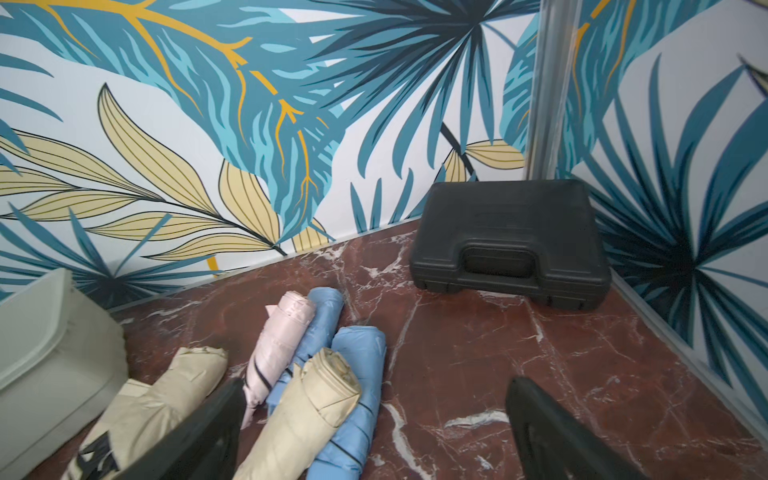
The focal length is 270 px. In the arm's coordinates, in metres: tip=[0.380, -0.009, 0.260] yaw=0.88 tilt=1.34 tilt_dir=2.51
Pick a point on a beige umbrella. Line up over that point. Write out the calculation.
Beige umbrella: at (321, 395)
Going straight down, the gripper lands: below the image
Offset right in the image ≈ -0.105 m
Offset up in the image ≈ 0.072 m
Image right, in the arm's axes = (cos(yaw), sin(yaw)) = (cos(0.88), sin(0.88)) = (0.637, 0.771)
Image up, in the arm's axes = (-sin(yaw), cos(yaw)) = (-0.771, 0.637)
Move = offset right × image right + offset up × image up = -0.105 × (0.637, 0.771) + 0.072 × (-0.771, 0.637) = (-0.122, -0.035) m
New position = tip + move = (0.380, -0.009) + (-0.122, -0.035) = (0.258, -0.044) m
Length of the move = √((-0.122)² + (-0.035)²) = 0.127 m
Lined up to begin with (within 0.02 m)? 0.127 ≥ 0.02, so no
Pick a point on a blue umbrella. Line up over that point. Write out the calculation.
Blue umbrella: at (358, 342)
Going straight down, the gripper lands: below the image
Offset right in the image ≈ -0.079 m
Offset up in the image ≈ 0.140 m
Image right, in the arm's axes = (cos(yaw), sin(yaw)) = (cos(0.88), sin(0.88)) = (0.637, 0.771)
Image up, in the arm's axes = (-sin(yaw), cos(yaw)) = (-0.771, 0.637)
Move = offset right × image right + offset up × image up = -0.079 × (0.637, 0.771) + 0.140 × (-0.771, 0.637) = (-0.158, 0.028) m
New position = tip + move = (0.380, -0.009) + (-0.158, 0.028) = (0.222, 0.019) m
Length of the move = √((-0.158)² + 0.028²) = 0.160 m
Lined up to begin with (within 0.02 m)? 0.160 ≥ 0.02, so no
